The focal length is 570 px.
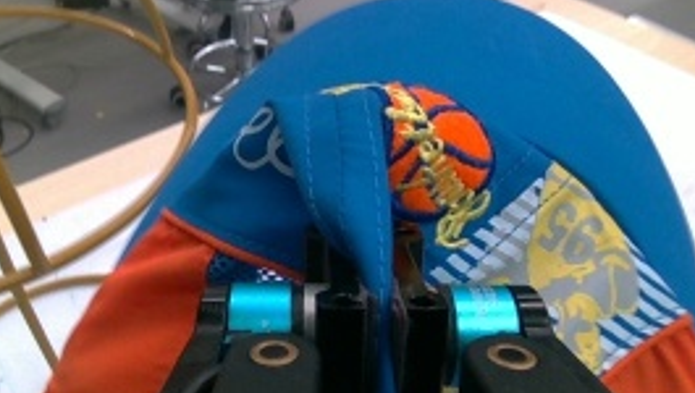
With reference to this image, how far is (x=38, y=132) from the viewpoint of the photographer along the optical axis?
1.507 metres

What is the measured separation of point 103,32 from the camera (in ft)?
6.326

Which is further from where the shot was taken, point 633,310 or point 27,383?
point 27,383

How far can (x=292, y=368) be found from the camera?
68 millimetres

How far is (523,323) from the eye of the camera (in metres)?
0.085

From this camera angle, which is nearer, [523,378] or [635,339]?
[523,378]

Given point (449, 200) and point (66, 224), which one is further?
point (66, 224)

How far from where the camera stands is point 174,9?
198.5 cm

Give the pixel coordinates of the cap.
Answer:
(512, 93)

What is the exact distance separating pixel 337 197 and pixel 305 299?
0.062 ft

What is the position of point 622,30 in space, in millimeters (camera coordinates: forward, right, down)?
(708, 322, -194)

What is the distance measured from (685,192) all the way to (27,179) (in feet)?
4.571

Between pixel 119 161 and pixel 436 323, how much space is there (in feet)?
1.472

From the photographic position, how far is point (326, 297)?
85 mm

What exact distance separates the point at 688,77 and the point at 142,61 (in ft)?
5.207

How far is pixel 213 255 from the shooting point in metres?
0.116

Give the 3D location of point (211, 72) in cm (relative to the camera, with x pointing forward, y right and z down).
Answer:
(161.1, -38.7, -35.0)

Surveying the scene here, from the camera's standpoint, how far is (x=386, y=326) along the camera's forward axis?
88 millimetres
